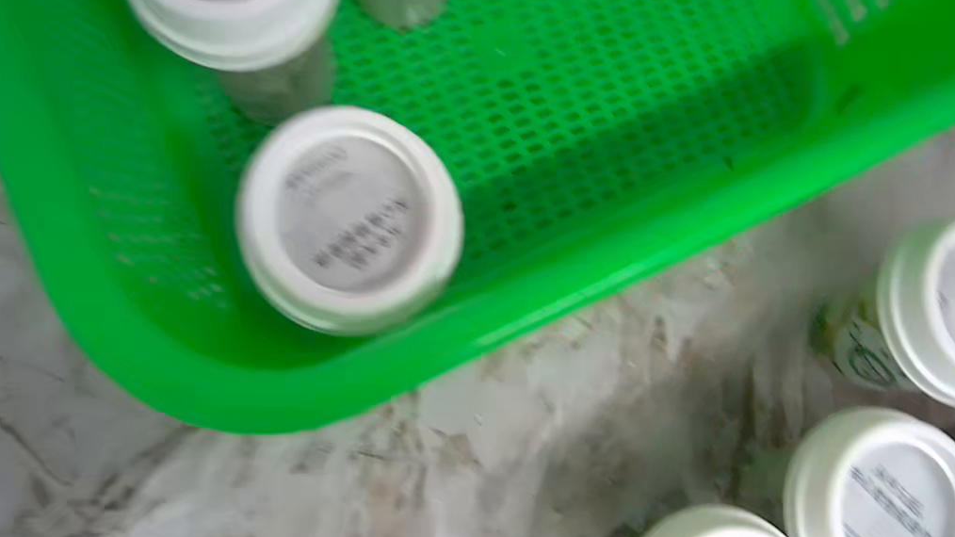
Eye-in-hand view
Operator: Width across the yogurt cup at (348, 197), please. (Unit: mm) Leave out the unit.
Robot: 71
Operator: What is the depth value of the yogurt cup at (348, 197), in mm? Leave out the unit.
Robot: 212
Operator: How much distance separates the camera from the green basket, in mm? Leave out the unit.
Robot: 315
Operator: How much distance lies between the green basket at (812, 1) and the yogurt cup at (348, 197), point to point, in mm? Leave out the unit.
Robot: 256
